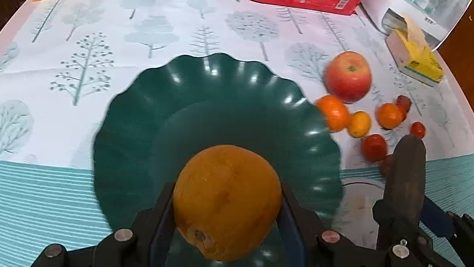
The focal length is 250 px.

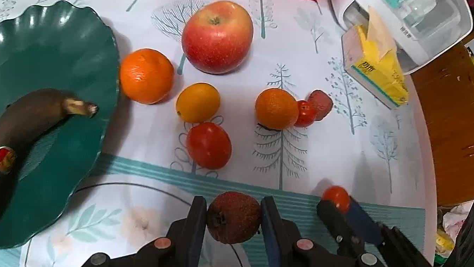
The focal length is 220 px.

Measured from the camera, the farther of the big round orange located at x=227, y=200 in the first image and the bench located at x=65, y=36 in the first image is the bench.
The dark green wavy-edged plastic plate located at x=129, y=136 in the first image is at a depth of 224 millimetres.
